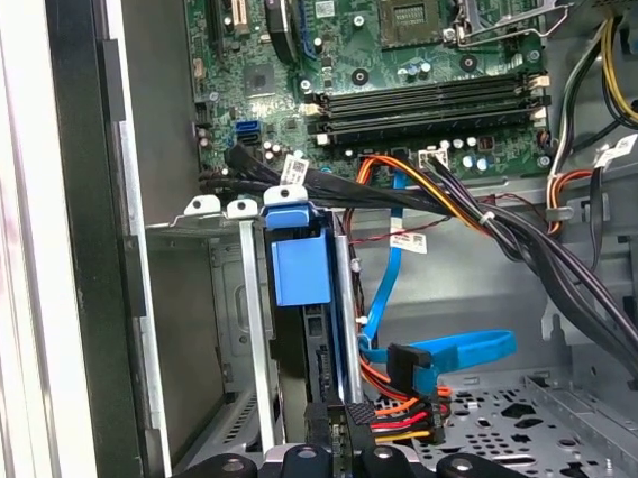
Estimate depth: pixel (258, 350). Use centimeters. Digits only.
18.1
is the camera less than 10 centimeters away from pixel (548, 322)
No
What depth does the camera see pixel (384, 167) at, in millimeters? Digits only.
299
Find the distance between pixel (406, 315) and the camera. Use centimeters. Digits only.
33.2
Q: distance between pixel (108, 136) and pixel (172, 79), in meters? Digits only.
0.131
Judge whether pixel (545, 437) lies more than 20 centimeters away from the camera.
Yes
